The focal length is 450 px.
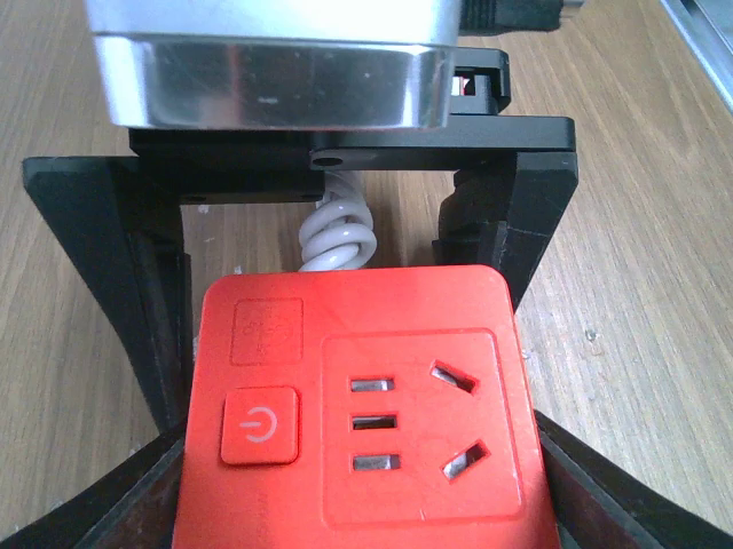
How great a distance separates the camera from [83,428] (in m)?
0.16

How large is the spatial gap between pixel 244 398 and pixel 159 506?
0.76 inches

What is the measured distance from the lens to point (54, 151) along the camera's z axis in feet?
0.73

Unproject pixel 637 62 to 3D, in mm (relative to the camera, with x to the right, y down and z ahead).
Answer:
(146, -116, 238)

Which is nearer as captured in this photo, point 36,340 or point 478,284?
point 478,284

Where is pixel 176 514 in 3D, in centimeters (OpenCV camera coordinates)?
(-2.9, 3.6, 6.8)

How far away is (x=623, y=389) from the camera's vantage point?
16.3 centimetres

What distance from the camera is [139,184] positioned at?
11.1 cm

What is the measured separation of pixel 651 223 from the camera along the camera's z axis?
19.4 centimetres

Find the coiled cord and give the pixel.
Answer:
(335,235)

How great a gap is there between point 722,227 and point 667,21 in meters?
0.14

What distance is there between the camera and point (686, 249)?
18.8 centimetres

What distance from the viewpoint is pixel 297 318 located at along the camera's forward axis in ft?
0.27

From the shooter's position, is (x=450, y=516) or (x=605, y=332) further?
(x=605, y=332)

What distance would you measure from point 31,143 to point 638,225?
29.4 cm

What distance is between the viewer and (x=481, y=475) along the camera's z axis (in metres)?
0.07

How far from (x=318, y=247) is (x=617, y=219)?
136 mm

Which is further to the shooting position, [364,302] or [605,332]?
[605,332]

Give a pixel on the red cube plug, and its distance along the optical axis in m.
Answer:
[356,413], 0.075 m
